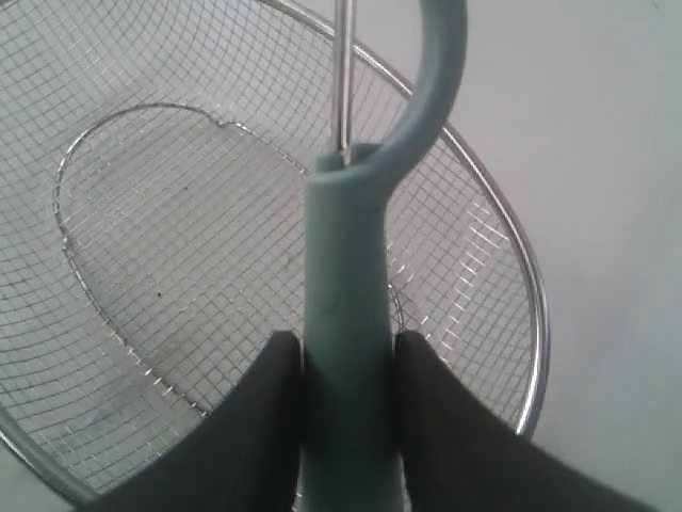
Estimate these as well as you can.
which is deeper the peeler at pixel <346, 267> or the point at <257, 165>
the point at <257, 165>
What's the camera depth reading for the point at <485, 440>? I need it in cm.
about 7.4 cm
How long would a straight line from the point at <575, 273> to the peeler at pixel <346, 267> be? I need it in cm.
about 23.2 cm
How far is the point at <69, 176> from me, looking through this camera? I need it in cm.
about 28.9 cm
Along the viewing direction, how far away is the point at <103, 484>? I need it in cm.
about 23.2 cm
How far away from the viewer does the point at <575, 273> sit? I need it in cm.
about 29.4 cm
